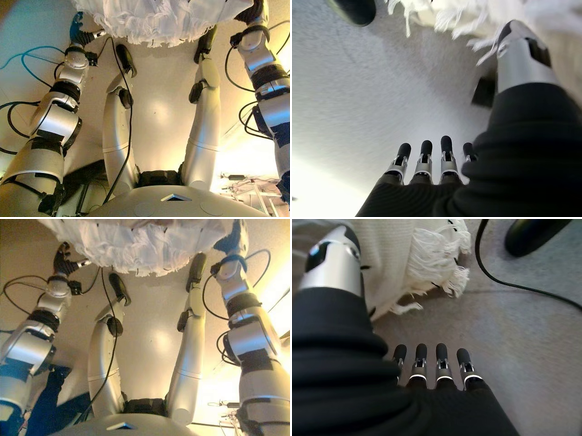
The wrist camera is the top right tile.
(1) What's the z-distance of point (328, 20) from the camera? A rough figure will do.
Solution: 27 centimeters.
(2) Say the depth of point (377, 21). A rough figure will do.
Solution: 29 centimeters.
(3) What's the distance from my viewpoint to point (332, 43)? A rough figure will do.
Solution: 29 centimeters.
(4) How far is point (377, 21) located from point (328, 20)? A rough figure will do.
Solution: 9 centimeters.
